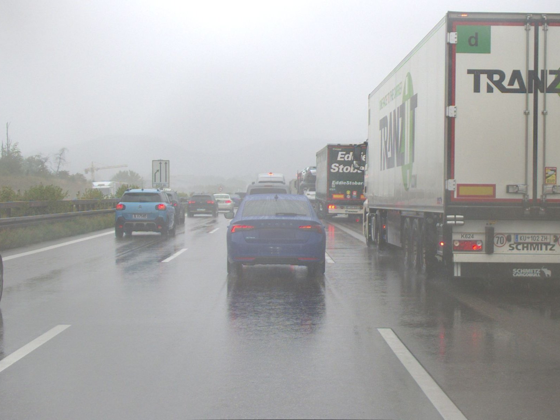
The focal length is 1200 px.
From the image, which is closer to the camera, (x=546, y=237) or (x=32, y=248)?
(x=546, y=237)

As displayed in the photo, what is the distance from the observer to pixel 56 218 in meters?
38.1

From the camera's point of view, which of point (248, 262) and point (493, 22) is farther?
point (248, 262)

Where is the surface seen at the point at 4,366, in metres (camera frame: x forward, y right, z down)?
(10.30, -2.37, 1.33)

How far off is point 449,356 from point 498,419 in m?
8.81

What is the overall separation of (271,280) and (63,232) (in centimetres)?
1762

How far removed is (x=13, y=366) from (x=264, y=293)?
10.1 metres

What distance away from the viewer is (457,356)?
16868mm

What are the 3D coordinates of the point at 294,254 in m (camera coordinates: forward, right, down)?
(20.23, 0.25, 0.75)

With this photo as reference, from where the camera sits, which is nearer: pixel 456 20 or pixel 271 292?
pixel 456 20

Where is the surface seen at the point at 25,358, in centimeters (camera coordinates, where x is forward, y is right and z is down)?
(1068, -226, 131)

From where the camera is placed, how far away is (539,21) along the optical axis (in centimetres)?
1686

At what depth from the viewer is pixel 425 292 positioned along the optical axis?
17.0m

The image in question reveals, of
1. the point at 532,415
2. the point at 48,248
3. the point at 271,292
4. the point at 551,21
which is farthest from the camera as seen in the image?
the point at 48,248

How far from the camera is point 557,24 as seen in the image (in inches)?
668

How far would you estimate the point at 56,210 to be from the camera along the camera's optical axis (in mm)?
39238

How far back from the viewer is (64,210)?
39.3m

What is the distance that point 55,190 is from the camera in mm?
39093

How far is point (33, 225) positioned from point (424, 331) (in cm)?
1921

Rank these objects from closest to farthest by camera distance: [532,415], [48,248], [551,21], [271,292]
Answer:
[532,415], [551,21], [271,292], [48,248]

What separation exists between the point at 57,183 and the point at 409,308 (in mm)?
24827

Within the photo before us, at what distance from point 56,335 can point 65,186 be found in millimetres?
28442

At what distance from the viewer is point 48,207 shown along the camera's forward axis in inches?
1507
